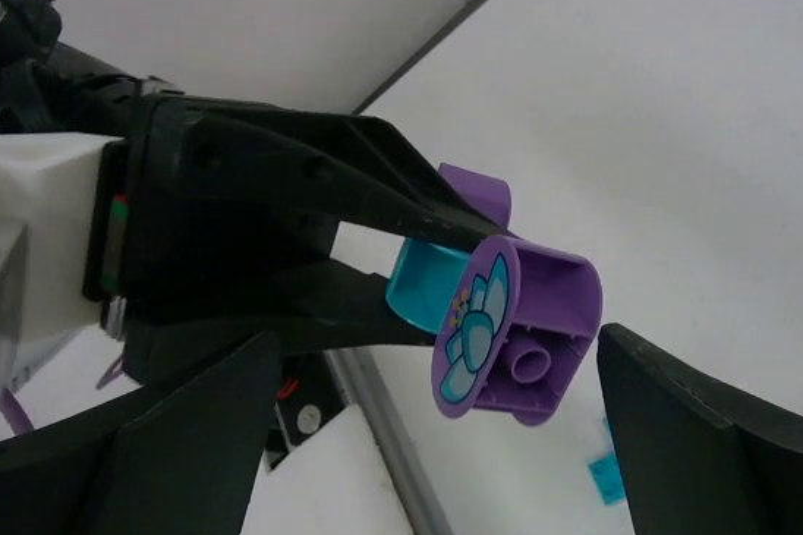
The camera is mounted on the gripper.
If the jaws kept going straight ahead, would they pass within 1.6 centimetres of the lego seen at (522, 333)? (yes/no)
no
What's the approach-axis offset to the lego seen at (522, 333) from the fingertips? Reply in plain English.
Around 1.7 centimetres to go.
